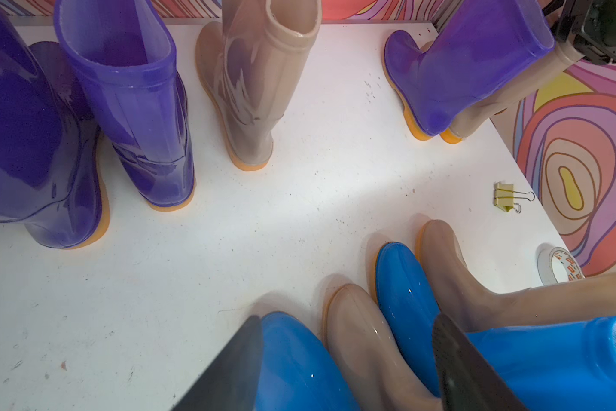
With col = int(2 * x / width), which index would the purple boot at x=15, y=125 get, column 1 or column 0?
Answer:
Column 0.
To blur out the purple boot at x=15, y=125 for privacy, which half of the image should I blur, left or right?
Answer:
Left.
